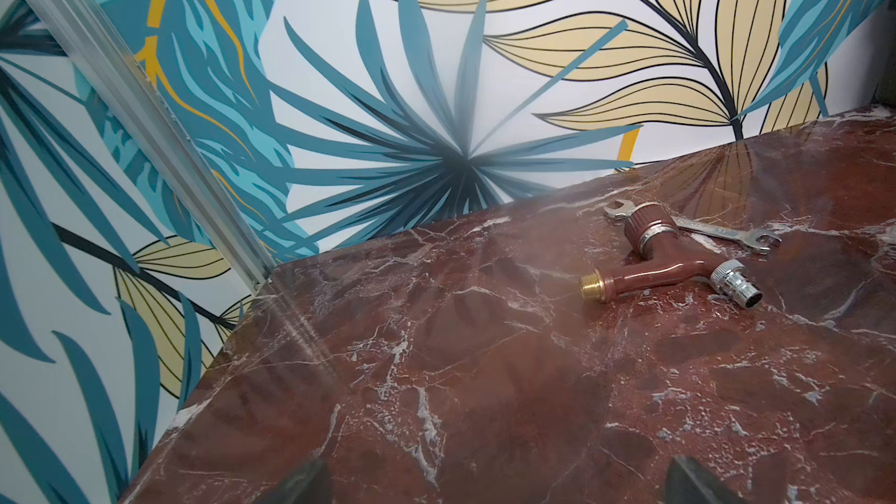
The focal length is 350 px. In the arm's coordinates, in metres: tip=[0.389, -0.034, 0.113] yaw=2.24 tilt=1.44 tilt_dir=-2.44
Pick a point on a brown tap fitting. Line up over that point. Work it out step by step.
Brown tap fitting: pixel (677, 262)
Where the gripper would land: below the picture
Gap right in the picture ≈ 0.124 m
Gap up in the picture ≈ 0.172 m
Picture right, in the arm's axes = (cos(yaw), sin(yaw)) = (cos(2.24), sin(2.24)) = (-0.620, 0.784)
Picture up, in the arm's axes = (-sin(yaw), cos(yaw)) = (-0.784, -0.620)
Move = gap right × picture right + gap up × picture up = 0.124 × (-0.620, 0.784) + 0.172 × (-0.784, -0.620) = (-0.212, -0.009) m
Goal = tip + move = (0.389, -0.034) + (-0.212, -0.009) = (0.177, -0.043) m
Length of the move = √((-0.212)² + (-0.009)²) = 0.212 m
Lined up before moving (within 0.02 m)? 0.212 ≥ 0.02, so no
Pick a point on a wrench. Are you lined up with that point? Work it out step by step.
Wrench: pixel (726, 234)
Where the gripper would land: below the picture
Gap right in the picture ≈ 0.182 m
Gap up in the picture ≈ 0.216 m
Picture right, in the arm's axes = (cos(yaw), sin(yaw)) = (cos(2.24), sin(2.24)) = (-0.620, 0.784)
Picture up, in the arm's axes = (-sin(yaw), cos(yaw)) = (-0.784, -0.620)
Move = gap right × picture right + gap up × picture up = 0.182 × (-0.620, 0.784) + 0.216 × (-0.784, -0.620) = (-0.282, 0.009) m
Goal = tip + move = (0.389, -0.034) + (-0.282, 0.009) = (0.107, -0.025) m
Length of the move = √((-0.282)² + 0.009²) = 0.282 m
Lined up (within 0.02 m)? 0.282 ≥ 0.02, so no
